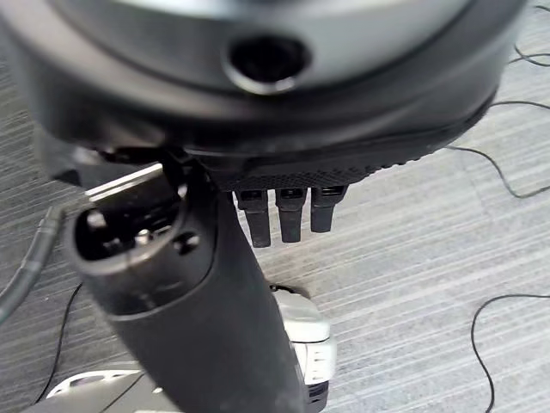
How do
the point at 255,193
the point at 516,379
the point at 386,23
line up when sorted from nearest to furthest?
the point at 386,23
the point at 255,193
the point at 516,379

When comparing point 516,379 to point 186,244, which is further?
point 516,379

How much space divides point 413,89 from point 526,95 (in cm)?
87.1

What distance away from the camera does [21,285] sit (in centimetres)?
75.2

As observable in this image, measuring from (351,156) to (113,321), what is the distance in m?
0.074

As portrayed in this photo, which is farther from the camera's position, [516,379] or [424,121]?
[516,379]

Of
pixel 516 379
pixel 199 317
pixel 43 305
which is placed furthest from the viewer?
pixel 43 305

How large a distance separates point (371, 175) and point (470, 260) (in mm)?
303

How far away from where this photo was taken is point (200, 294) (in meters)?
0.066

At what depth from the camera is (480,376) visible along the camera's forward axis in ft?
1.932

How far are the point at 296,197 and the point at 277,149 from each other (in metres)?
0.055

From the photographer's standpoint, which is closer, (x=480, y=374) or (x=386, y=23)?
(x=386, y=23)

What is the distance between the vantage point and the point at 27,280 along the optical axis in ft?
2.475

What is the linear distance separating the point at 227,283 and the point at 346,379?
690 millimetres

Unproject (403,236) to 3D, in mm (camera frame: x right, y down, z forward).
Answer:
(317, 51, 641)

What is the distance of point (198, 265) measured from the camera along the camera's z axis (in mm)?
65

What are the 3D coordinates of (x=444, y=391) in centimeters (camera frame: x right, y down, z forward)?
(39.1, 40.4, 59.5)

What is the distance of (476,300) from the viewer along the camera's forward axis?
1.988 ft

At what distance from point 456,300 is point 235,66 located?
0.747 meters

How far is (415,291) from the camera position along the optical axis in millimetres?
625

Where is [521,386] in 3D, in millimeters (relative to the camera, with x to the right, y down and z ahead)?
(558, 388, 575)

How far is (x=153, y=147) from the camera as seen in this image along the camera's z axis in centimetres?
5.9

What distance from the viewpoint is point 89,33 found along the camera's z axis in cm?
4.2
